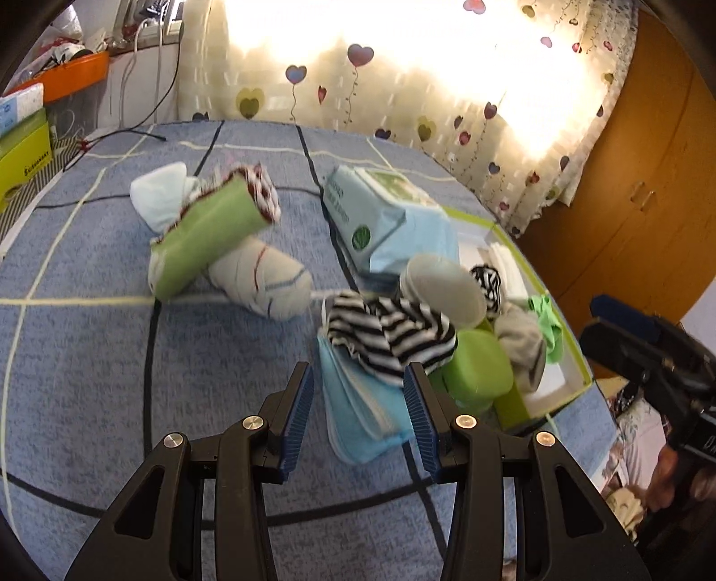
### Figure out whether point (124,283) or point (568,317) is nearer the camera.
Point (124,283)

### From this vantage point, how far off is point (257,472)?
0.063 metres

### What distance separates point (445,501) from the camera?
0.143 metres

